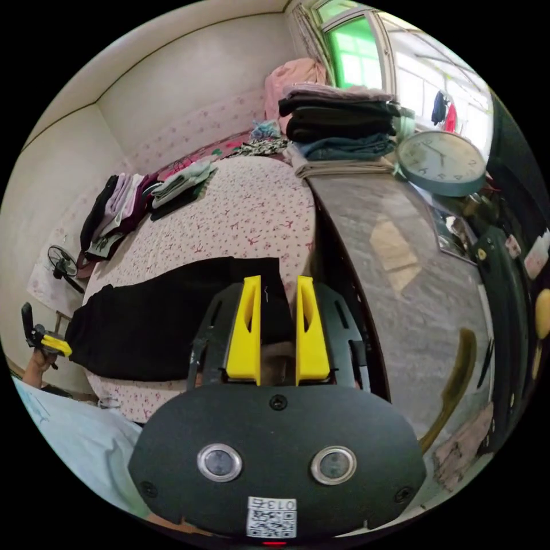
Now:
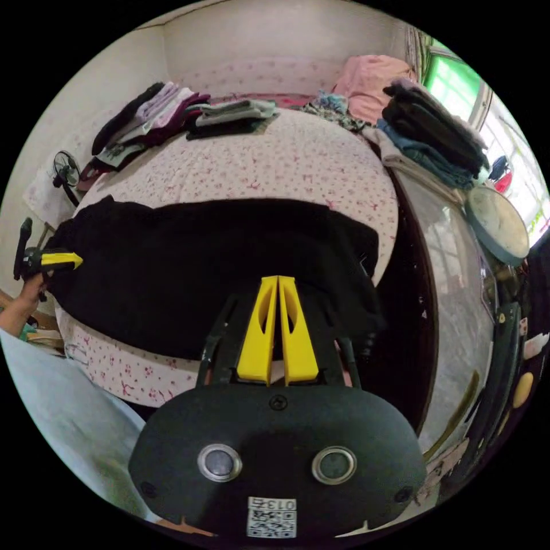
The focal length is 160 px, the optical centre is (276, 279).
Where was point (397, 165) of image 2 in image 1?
[310, 173]
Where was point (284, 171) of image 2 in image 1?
[218, 227]
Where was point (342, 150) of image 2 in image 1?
[265, 183]
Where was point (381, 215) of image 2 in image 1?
[296, 229]
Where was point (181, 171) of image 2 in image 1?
[153, 251]
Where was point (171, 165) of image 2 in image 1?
[145, 248]
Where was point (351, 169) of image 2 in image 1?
[271, 199]
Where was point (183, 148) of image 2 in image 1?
[151, 230]
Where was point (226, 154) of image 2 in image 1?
[179, 228]
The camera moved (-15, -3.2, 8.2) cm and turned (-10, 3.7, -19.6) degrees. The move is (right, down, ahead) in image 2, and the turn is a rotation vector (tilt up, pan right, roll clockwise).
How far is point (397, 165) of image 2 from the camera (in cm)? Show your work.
In image 1: (310, 173)
Lens distortion: too large to triangulate
Depth by eye: about 31.7 cm
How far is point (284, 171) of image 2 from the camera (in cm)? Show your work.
In image 1: (218, 227)
Lens distortion: too large to triangulate
Depth by eye: about 33.1 cm
